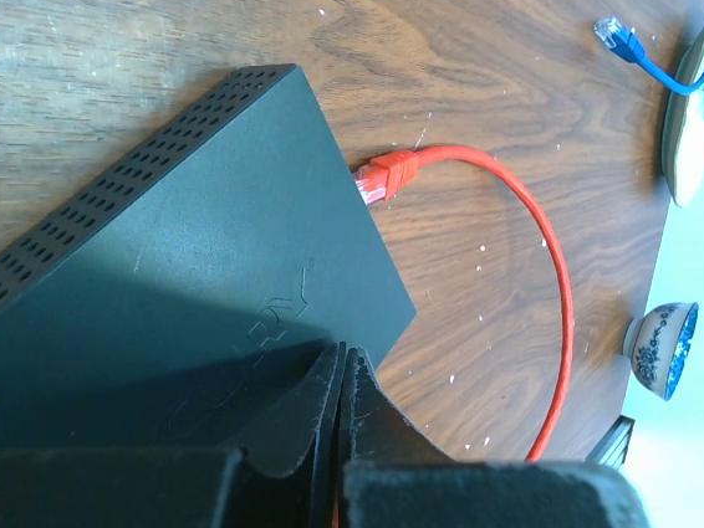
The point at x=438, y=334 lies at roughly 24.3 centimeters from the camera.
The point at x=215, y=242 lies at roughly 11.4 centimeters from the camera.
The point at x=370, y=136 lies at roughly 17.8 centimeters from the camera.
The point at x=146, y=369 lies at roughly 10.8 centimeters from the camera.
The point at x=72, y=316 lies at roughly 9.6 centimeters from the camera.
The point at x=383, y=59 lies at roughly 17.4 centimeters from the camera.
